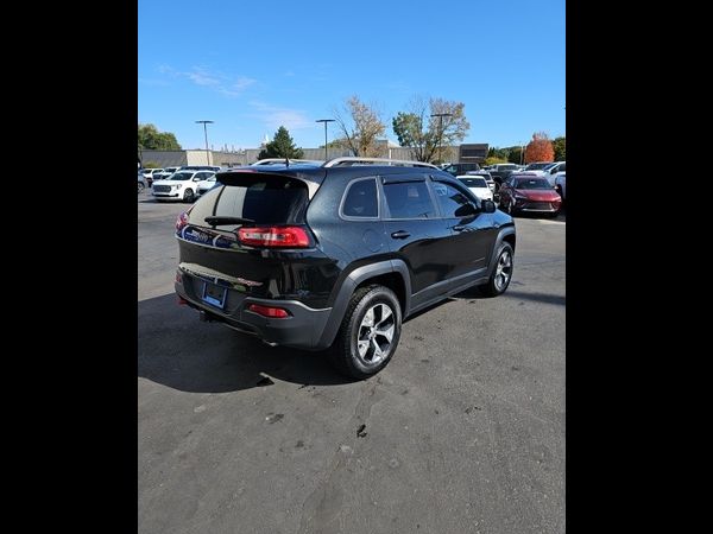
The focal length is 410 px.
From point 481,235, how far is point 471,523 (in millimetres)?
3485

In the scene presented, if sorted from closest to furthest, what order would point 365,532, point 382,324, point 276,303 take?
1. point 365,532
2. point 276,303
3. point 382,324

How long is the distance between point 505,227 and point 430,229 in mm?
1909

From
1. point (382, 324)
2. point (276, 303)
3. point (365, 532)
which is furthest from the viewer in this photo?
point (382, 324)

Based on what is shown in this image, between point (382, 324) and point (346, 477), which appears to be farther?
point (382, 324)

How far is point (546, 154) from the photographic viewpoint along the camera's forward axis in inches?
2268

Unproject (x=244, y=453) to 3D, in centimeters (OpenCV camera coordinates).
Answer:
(-70, 116, 256)

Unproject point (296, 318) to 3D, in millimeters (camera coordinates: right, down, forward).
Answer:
(-431, 370, 2963)

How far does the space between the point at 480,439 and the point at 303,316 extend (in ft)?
4.71

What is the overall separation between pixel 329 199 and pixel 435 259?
1.47 m

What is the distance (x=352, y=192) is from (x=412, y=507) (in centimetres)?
225

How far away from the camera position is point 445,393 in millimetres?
3237

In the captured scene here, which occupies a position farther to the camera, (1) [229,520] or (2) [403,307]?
(2) [403,307]

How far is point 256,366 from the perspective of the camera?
145 inches

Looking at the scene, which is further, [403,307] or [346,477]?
[403,307]

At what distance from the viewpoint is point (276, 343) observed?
9.85ft

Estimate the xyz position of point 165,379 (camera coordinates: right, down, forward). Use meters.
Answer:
(-1.62, 0.95, 3.49)

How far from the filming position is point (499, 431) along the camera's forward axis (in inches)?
109

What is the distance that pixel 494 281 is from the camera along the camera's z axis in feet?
18.2

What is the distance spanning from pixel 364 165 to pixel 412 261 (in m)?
0.99

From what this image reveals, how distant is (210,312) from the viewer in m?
3.37

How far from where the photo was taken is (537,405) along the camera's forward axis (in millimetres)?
3067

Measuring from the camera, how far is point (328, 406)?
3.07 metres
